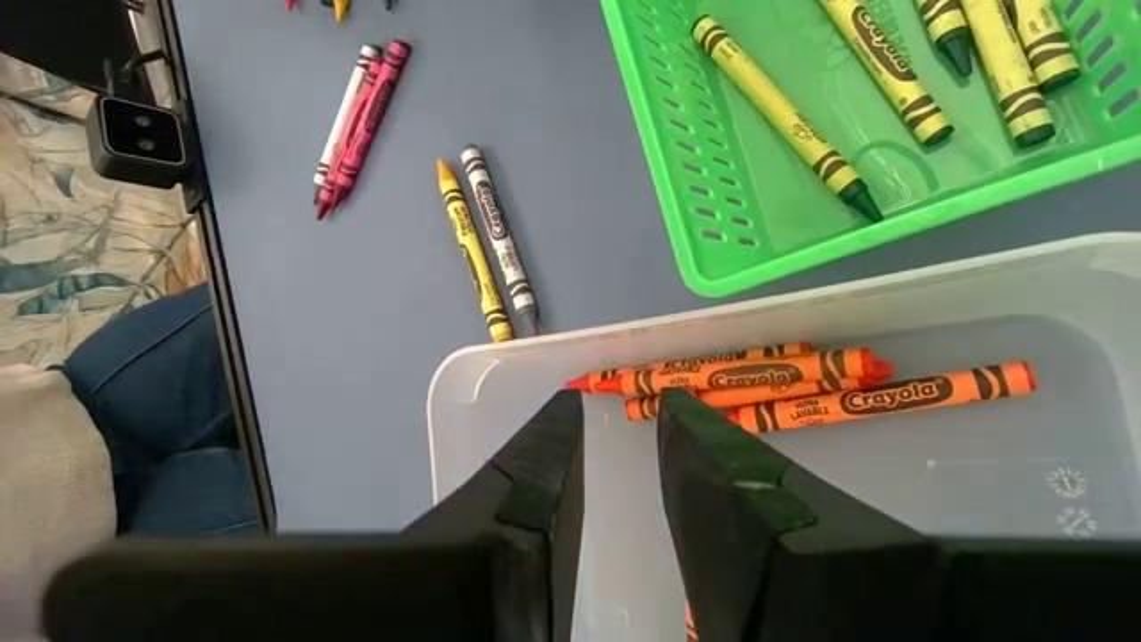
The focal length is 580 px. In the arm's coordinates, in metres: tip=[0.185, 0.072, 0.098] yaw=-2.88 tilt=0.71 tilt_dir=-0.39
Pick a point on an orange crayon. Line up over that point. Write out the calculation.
Orange crayon: pixel (992, 382)
Where the gripper would land: (759, 389)
Gap right in the image ≈ 0.060 m
Gap up in the image ≈ 0.004 m
Image right, in the arm's axes = (cos(yaw), sin(yaw)) = (cos(-2.88), sin(-2.88)) = (-0.966, -0.259)
Image up, in the arm's axes = (-sin(yaw), cos(yaw)) = (0.259, -0.966)
Move = gap right * image right + gap up * image up = 0.060 * (-0.966, -0.259) + 0.004 * (0.259, -0.966) = (-0.057, -0.019) m
New position = tip + move = (0.185, 0.072) + (-0.057, -0.019) = (0.128, 0.053) m
Length of the move = sqrt((-0.057)^2 + (-0.019)^2) = 0.060 m
Lined up already (within 0.02 m)? 0.060 >= 0.02, so no
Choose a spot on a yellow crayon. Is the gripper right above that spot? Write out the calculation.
Yellow crayon: pixel (450, 186)
Where the gripper would land: (759, 389)
Gap right in the image ≈ -0.136 m
Gap up in the image ≈ 0.086 m
Image right, in the arm's axes = (cos(yaw), sin(yaw)) = (cos(-2.88), sin(-2.88)) = (-0.966, -0.259)
Image up, in the arm's axes = (-sin(yaw), cos(yaw)) = (0.259, -0.966)
Move = gap right * image right + gap up * image up = -0.136 * (-0.966, -0.259) + 0.086 * (0.259, -0.966) = (0.154, -0.048) m
New position = tip + move = (0.185, 0.072) + (0.154, -0.048) = (0.339, 0.024) m
Length of the move = sqrt(0.154^2 + (-0.048)^2) = 0.161 m
Lined up (within 0.02 m)? 0.161 >= 0.02, so no
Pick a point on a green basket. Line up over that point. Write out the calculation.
Green basket: pixel (758, 223)
Where the gripper would land: (759, 389)
Gap right in the image ≈ 0.000 m
Gap up in the image ≈ 0.053 m
Image right, in the arm's axes = (cos(yaw), sin(yaw)) = (cos(-2.88), sin(-2.88)) = (-0.966, -0.259)
Image up, in the arm's axes = (-sin(yaw), cos(yaw)) = (0.259, -0.966)
Move = gap right * image right + gap up * image up = 0.000 * (-0.966, -0.259) + 0.053 * (0.259, -0.966) = (0.014, -0.051) m
New position = tip + move = (0.185, 0.072) + (0.014, -0.051) = (0.199, 0.021) m
Length of the move = sqrt(0.014^2 + (-0.051)^2) = 0.053 m
Lined up already (within 0.02 m)? 0.053 >= 0.02, so no
